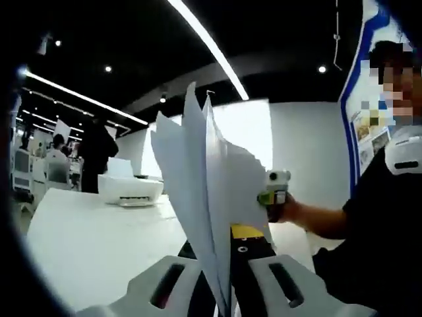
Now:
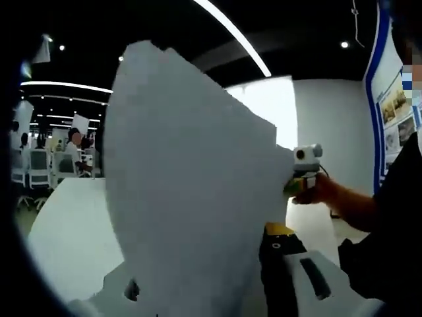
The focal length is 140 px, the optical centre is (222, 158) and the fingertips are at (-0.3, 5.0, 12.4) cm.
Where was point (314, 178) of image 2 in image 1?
[283, 196]
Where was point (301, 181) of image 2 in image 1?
[271, 195]
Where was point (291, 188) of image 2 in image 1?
[262, 197]
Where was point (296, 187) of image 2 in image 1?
[267, 199]
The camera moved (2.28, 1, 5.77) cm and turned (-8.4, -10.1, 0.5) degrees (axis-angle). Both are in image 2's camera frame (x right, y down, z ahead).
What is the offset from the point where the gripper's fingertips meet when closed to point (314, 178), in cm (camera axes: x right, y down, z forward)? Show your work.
Match in image 1: (283, 196)
Lens distortion: too large to triangulate
Estimated depth ≈ 27.0 cm
Right of the camera ≈ 21.3 cm
Down from the camera ≈ 4.6 cm
From the fingertips = (right, down, depth) − fingertips = (21.3, 4.6, 27.0) − (-0.3, 5.0, 12.4) = (21.6, -0.4, 14.6) cm
Between the fingers? no
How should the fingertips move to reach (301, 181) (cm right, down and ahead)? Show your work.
Match in image 1: (271, 195)
Lens distortion: too large to triangulate
Estimated depth ≈ 23.2 cm
Right of the camera ≈ 14.9 cm
Down from the camera ≈ 4.3 cm
From the fingertips = (right, down, depth) − fingertips = (14.9, 4.3, 23.2) − (-0.3, 5.0, 12.4) = (15.2, -0.7, 10.8) cm
Between the fingers? no
